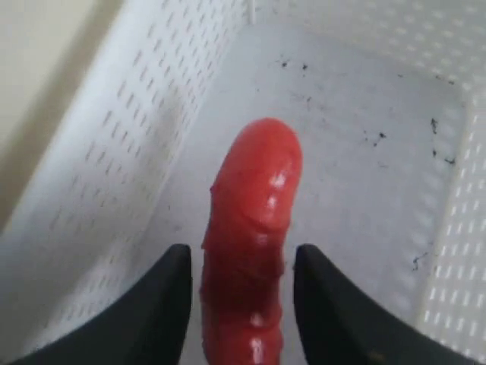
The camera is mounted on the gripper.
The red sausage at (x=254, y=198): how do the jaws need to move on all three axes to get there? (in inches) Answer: 0.1 right, 1.2 up and 0.4 back
